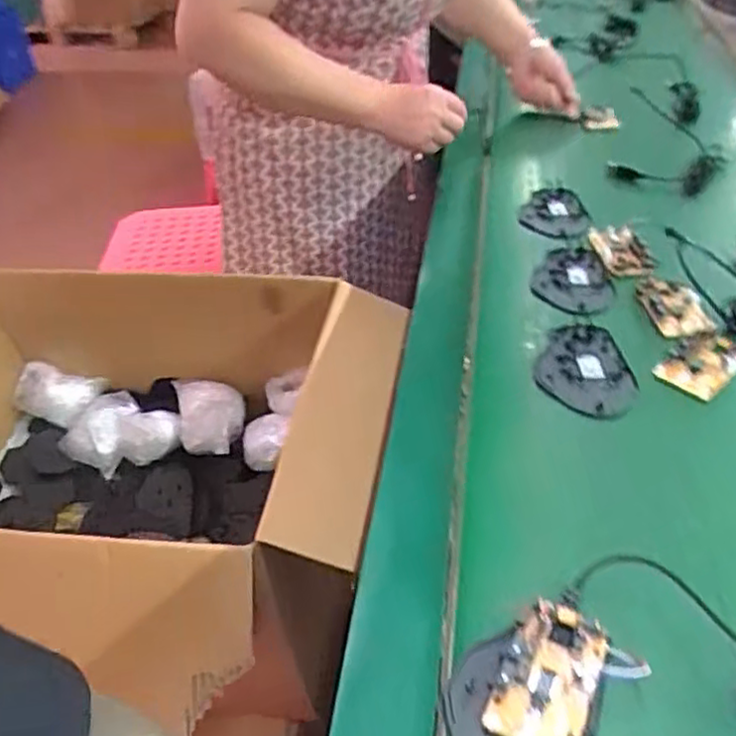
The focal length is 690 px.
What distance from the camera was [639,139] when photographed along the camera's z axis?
3.558ft

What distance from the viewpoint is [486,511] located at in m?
0.556

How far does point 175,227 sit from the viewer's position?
4.822 ft

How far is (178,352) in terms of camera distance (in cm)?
99.8

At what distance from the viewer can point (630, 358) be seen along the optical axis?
1.859 ft

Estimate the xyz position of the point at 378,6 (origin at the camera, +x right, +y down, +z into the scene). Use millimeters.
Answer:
(13, -438, 836)

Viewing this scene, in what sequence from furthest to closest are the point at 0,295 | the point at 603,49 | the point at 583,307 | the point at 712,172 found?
1. the point at 603,49
2. the point at 0,295
3. the point at 712,172
4. the point at 583,307

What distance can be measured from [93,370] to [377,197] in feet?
1.651

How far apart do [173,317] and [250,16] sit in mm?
386

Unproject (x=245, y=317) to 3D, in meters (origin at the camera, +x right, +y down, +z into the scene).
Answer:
(-0.161, -0.066, 0.908)

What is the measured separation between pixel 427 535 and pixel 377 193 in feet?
2.348

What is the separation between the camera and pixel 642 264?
0.690 meters

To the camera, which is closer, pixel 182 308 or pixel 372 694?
pixel 372 694

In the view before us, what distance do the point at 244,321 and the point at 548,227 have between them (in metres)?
0.404

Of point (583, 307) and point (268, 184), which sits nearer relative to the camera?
point (583, 307)

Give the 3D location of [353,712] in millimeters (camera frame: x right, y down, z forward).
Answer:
(-7, 175, 351)

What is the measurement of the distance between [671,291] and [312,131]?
21.15 inches

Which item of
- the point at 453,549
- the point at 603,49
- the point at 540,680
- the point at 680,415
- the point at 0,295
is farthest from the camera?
the point at 603,49

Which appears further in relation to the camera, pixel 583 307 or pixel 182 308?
pixel 182 308

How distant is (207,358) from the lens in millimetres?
999

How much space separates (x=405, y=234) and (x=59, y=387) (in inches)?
22.80

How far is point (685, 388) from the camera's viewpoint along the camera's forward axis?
1.772ft

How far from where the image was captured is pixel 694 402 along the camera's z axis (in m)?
0.527
